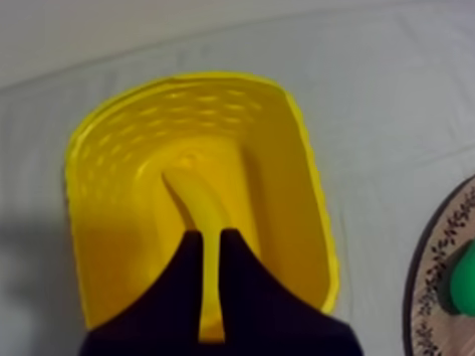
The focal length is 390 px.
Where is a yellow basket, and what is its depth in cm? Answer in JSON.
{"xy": [194, 141], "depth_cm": 40.4}
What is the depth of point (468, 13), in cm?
44.5
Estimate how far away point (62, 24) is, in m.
0.39
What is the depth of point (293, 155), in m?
0.31
